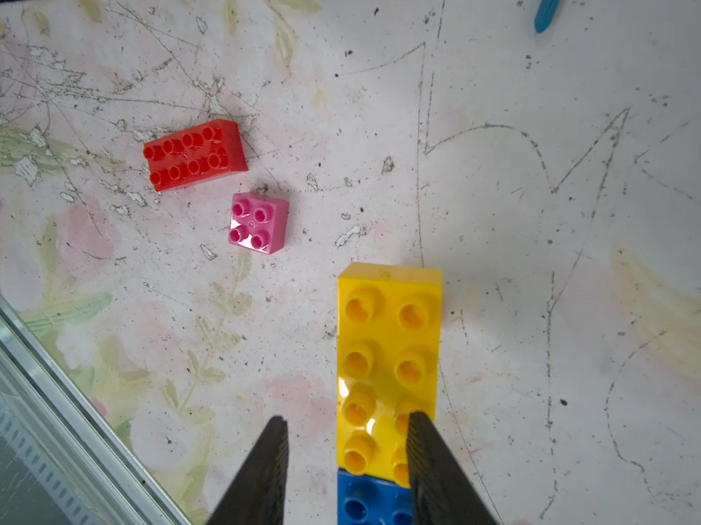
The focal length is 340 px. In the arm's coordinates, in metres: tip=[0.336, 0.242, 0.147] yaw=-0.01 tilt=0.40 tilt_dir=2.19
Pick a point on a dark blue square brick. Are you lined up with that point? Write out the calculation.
Dark blue square brick: at (372, 502)
Where the gripper would land: (356, 402)
Gap right in the picture: about 0.005 m
Gap up in the picture: about -0.035 m
Picture right, in the arm's axes = (cos(yaw), sin(yaw)) = (cos(-0.01), sin(-0.01)) = (1.000, -0.010)
Picture up, in the arm's axes = (-sin(yaw), cos(yaw)) = (0.010, 1.000)
Move = gap right * picture right + gap up * picture up = 0.005 * (1.000, -0.010) + (-0.035) * (0.010, 1.000) = (0.005, -0.035) m
Target = tip + move = (0.336, 0.242) + (0.005, -0.035) = (0.341, 0.207) m
Length of the move = sqrt(0.005^2 + (-0.035)^2) = 0.035 m
Lined up (within 0.02 m)? 0.035 >= 0.02, so no
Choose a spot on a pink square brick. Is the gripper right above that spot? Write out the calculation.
Pink square brick: at (257, 231)
Where the gripper would land: (356, 402)
Gap right in the picture: about -0.087 m
Gap up in the picture: about 0.036 m
Picture right, in the arm's axes = (cos(yaw), sin(yaw)) = (cos(-0.01), sin(-0.01)) = (1.000, -0.010)
Picture up, in the arm's axes = (-sin(yaw), cos(yaw)) = (0.010, 1.000)
Move = gap right * picture right + gap up * picture up = -0.087 * (1.000, -0.010) + 0.036 * (0.010, 1.000) = (-0.087, 0.037) m
Target = tip + move = (0.336, 0.242) + (-0.087, 0.037) = (0.249, 0.279) m
Length of the move = sqrt((-0.087)^2 + 0.037^2) = 0.095 m
Lined up (within 0.02 m)? 0.095 >= 0.02, so no
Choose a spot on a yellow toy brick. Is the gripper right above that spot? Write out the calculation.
Yellow toy brick: at (390, 300)
Where the gripper would land: (356, 402)
Gap right in the picture: about 0.010 m
Gap up in the picture: about 0.032 m
Picture right, in the arm's axes = (cos(yaw), sin(yaw)) = (cos(-0.01), sin(-0.01)) = (1.000, -0.010)
Picture up, in the arm's axes = (-sin(yaw), cos(yaw)) = (0.010, 1.000)
Move = gap right * picture right + gap up * picture up = 0.010 * (1.000, -0.010) + 0.032 * (0.010, 1.000) = (0.010, 0.032) m
Target = tip + move = (0.336, 0.242) + (0.010, 0.032) = (0.346, 0.274) m
Length of the move = sqrt(0.010^2 + 0.032^2) = 0.034 m
Lined up (within 0.02 m)? 0.034 >= 0.02, so no
